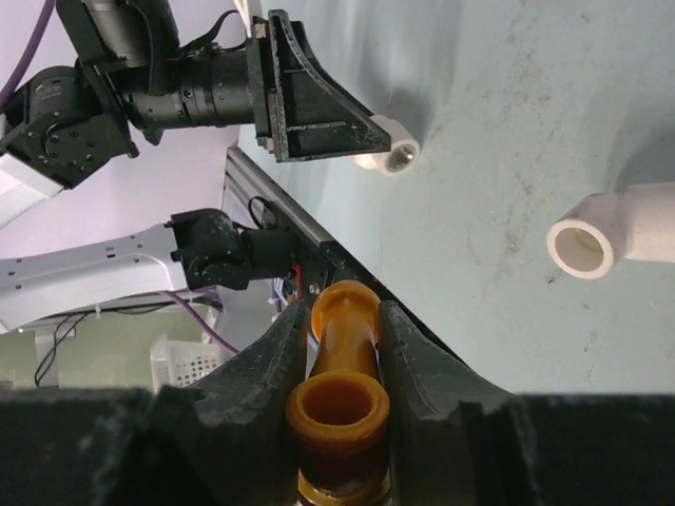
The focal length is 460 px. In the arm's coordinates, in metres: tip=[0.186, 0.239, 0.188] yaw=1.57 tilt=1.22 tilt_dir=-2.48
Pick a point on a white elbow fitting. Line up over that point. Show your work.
White elbow fitting: at (622, 226)
Spot straight below the gripper: (349, 307)
Offset right in the image ≈ 0.014 m
Offset up in the image ≈ 0.026 m
Image right, in the arm's axes = (cos(yaw), sin(yaw)) = (cos(1.57), sin(1.57)) = (0.001, 1.000)
Image up, in the arm's axes = (-sin(yaw), cos(yaw)) = (-1.000, 0.001)
Move = offset right × image right + offset up × image up = 0.014 × (0.001, 1.000) + 0.026 × (-1.000, 0.001) = (-0.026, 0.014) m
New position = tip + move = (0.186, 0.239) + (-0.026, 0.014) = (0.160, 0.253) m
Length of the move = √((-0.026)² + 0.014²) = 0.030 m
Lined up before the move (within 0.02 m)? 0.030 ≥ 0.02, so no
